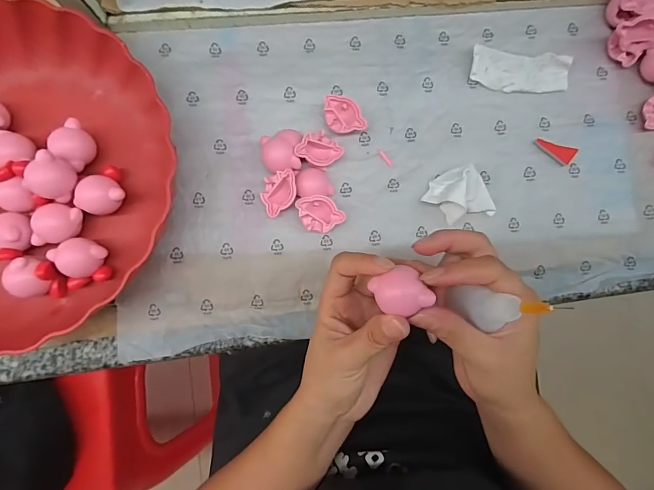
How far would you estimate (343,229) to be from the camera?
11.99 inches

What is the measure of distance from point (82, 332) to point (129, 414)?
364mm

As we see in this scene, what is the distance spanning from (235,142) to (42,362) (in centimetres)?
22.7

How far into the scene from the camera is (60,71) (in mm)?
328

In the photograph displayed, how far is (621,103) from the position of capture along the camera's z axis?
0.31 m

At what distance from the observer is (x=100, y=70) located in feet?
1.03

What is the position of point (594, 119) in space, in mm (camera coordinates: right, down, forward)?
(227, -107, 305)

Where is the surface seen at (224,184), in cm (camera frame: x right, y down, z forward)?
(-7.9, -4.8, 31.2)

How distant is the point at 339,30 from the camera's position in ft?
1.06

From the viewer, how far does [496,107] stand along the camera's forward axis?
0.31 m

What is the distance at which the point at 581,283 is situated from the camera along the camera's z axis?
300 mm

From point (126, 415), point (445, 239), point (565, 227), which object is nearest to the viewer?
point (445, 239)

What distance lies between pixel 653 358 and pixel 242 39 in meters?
1.55

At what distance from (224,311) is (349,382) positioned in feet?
0.41

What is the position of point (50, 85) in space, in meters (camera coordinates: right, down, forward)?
(-0.220, -0.129, 0.330)

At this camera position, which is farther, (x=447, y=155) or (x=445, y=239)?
(x=447, y=155)

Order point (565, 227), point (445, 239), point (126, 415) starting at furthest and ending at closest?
point (126, 415)
point (565, 227)
point (445, 239)

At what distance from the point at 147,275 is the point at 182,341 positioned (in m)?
0.06

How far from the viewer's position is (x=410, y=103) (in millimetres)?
314

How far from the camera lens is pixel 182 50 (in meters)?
0.33

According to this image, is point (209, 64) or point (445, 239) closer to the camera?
point (445, 239)

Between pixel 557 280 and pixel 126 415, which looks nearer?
pixel 557 280

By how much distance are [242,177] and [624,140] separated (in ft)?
1.05
